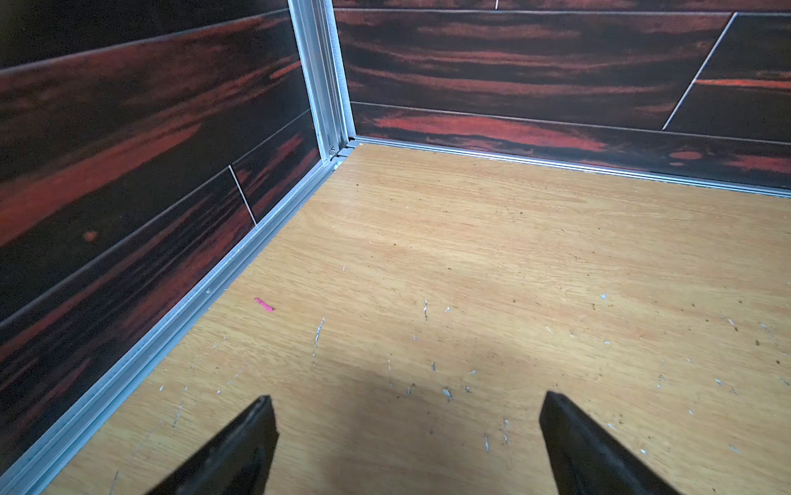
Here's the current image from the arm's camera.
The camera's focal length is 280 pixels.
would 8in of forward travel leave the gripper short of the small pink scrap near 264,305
no
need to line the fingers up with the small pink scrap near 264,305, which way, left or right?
left
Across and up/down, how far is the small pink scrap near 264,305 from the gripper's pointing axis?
left by 4.7in / down by 2.3in
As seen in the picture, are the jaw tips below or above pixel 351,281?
below
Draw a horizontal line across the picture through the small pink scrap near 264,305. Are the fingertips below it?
yes
